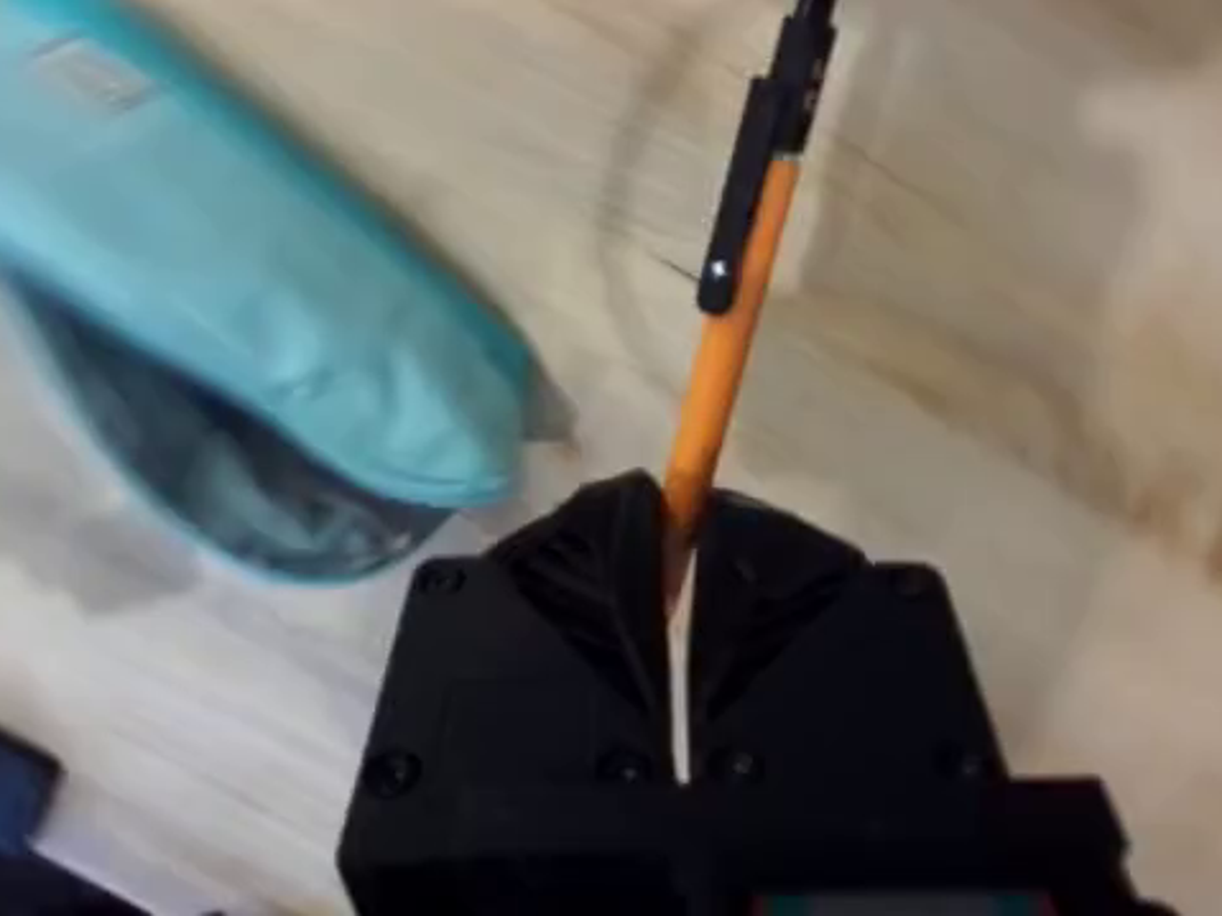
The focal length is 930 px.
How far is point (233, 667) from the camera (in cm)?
43.6
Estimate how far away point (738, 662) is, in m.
0.150
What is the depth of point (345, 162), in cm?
34.2
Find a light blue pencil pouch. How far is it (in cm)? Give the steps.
Pixel: (289, 371)
Edges: (70, 400), (297, 145)
Size in the image = √((297 − 70)² + (400 − 145)²) = 341 px
Actual size ≈ 11.4 cm
Depth = focal length × actual size ÷ size in the image = 930 × 11.4 ÷ 341 = 31.1 cm
